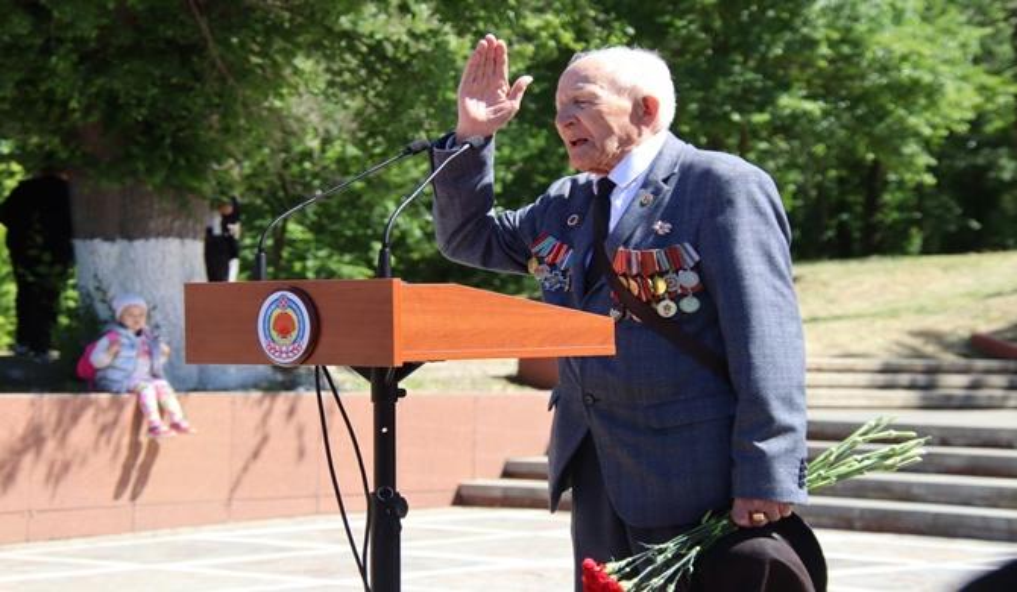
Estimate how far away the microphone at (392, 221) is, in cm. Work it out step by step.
Edge pixels: (465, 142), (378, 278)
True size parallel to the image plane ≈ 32.5 cm
Size in the image = sqrt((465 - 378)^2 + (278 - 142)^2) = 161 px
Focal length ≈ 1750 px
Distance from the camera = focal length * true size / size in the image = 1750 * 32.5 / 161 = 353.3 cm
